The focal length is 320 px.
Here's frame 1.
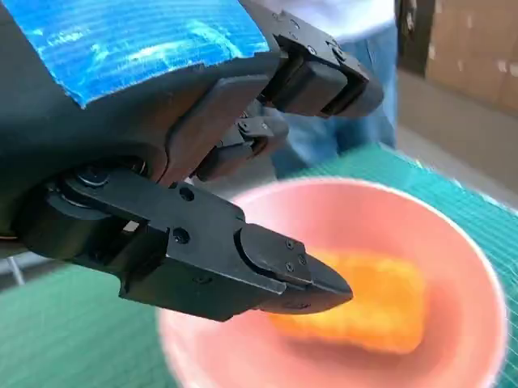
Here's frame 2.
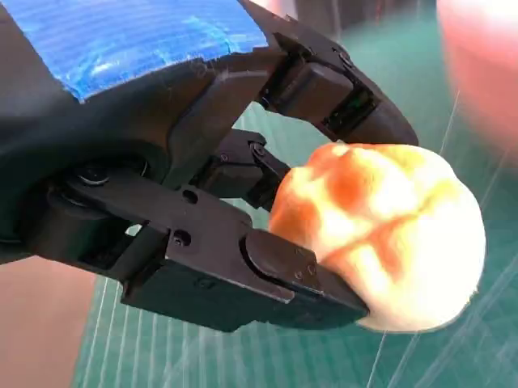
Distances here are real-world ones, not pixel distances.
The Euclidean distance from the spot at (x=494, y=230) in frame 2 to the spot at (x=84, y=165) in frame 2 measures 19.0 cm.
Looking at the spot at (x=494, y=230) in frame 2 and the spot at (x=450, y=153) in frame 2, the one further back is the spot at (x=450, y=153) in frame 2.
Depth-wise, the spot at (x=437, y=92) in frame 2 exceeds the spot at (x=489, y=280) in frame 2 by 10.1 cm.
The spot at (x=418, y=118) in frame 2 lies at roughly 23.8 cm from the camera.
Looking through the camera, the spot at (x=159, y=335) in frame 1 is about 28.4 cm away.
